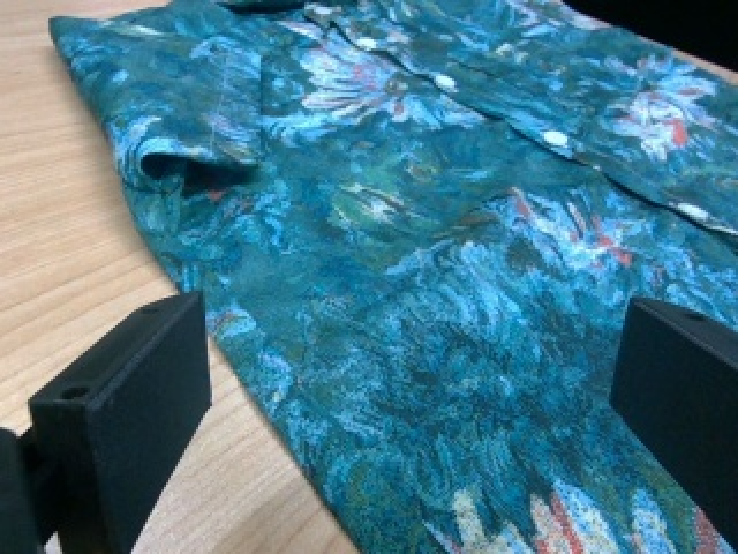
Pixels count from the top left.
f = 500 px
what is distance of the spot at [637, 130] to the camera
Roughly 11.2 in.
How far does the camera sit from the spot at [109, 250]?
Roughly 6.4 in.
From this vantage point, how far off is the spot at [229, 407]?
Roughly 5.1 in.
Let me check the distance from the spot at [614, 227] to the spot at [374, 442].
Roughly 5.9 in.
I'm wondering how far the spot at [637, 483] is from the spot at [229, 407].
Roughly 4.2 in.
